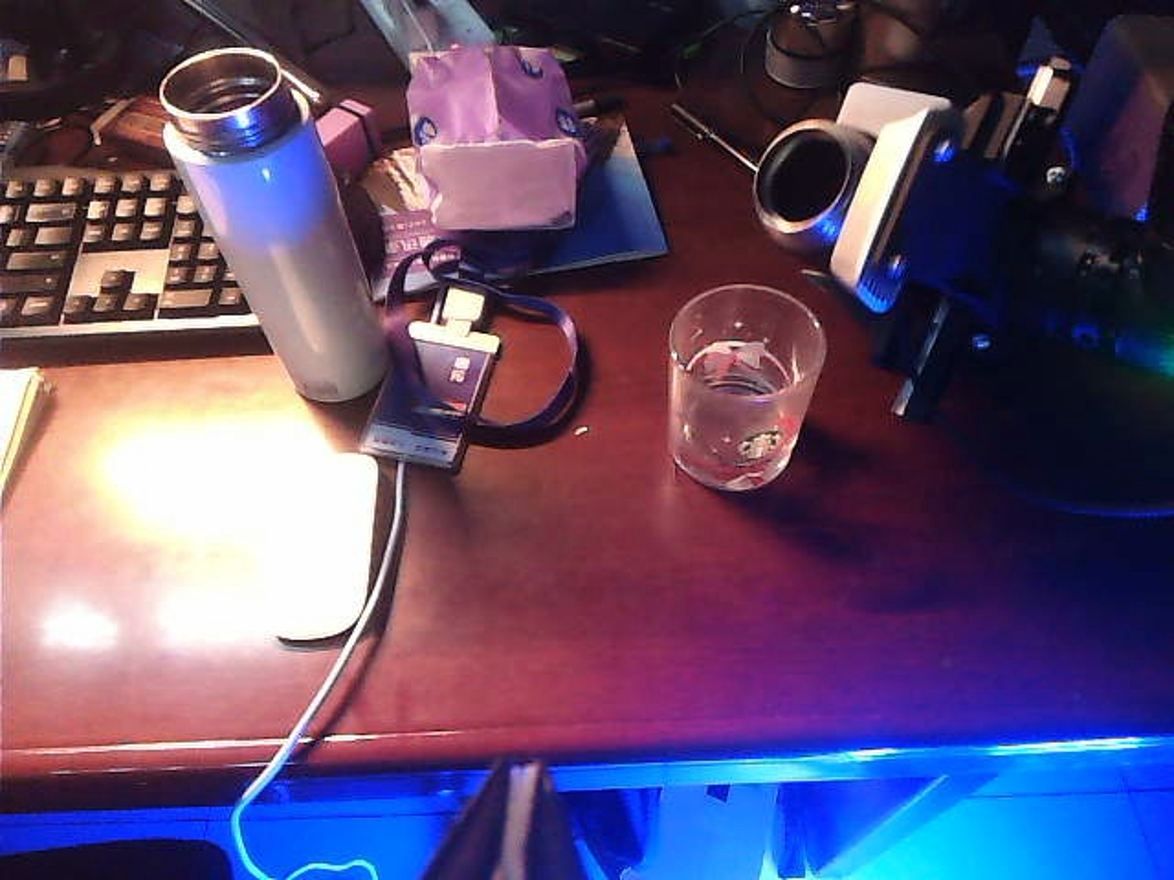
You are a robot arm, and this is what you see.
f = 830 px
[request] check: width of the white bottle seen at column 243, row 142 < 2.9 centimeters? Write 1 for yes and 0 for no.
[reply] 0
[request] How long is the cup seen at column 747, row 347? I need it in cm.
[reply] The estimate for the length of the cup seen at column 747, row 347 is 11.3 centimeters.
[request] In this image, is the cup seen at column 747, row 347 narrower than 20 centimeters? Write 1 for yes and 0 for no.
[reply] 1
